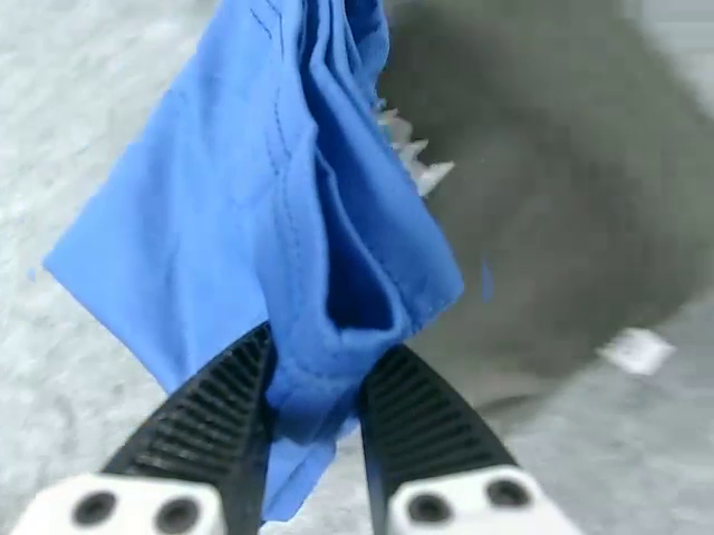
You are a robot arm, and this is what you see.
What is the distance between the camera and point [508, 214], in metres? Reply in plain English. It's 0.187 meters away.
Next, the distance between the dark shirt at [547, 213] and point [625, 260]. (Unit: metres) Reply in plain English. roughly 0.032 meters
What distance is point [532, 293] from the camera at, in metres? Reply in plain English. 0.189 meters, roughly.
Which of point [58, 431] and the dark shirt at [547, 213] is at the greater distance from the camera? Reply in plain English. Farther: point [58, 431]
Which is the more faraway one, point [49, 194] or point [471, 23]? Reply in plain English. The farther one is point [49, 194].
